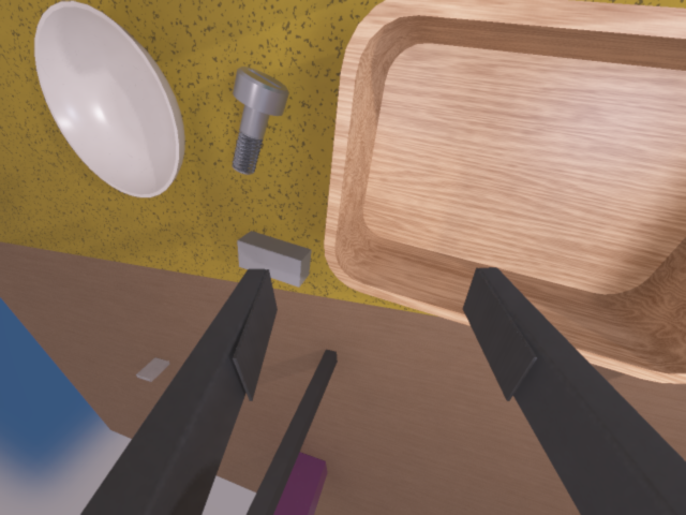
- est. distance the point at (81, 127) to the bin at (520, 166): 39.8 centimeters
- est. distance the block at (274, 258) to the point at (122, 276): 247.8 centimeters
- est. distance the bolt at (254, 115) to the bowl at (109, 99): 18.1 centimeters
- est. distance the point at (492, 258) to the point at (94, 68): 39.3 centimeters
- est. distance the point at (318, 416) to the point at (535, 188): 244.7 centimeters
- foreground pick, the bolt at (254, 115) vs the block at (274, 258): the bolt
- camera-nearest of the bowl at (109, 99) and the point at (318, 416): the bowl at (109, 99)
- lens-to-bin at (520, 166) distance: 19.1 centimeters
